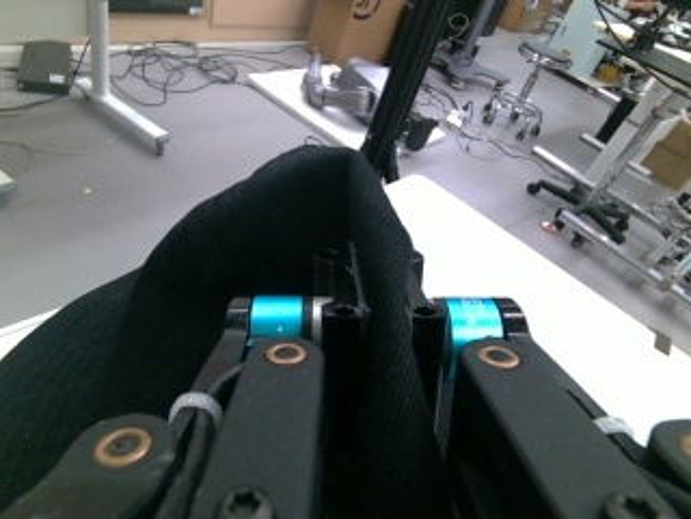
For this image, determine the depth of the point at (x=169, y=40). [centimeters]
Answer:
248.0 centimeters
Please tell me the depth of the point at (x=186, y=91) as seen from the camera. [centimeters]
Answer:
214.4 centimeters
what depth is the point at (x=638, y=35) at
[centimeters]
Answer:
188.0 centimeters
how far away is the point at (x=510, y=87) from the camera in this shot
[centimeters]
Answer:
348.7 centimeters
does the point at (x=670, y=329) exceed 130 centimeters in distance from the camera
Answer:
yep
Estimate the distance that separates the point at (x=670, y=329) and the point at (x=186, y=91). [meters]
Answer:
2.281 meters
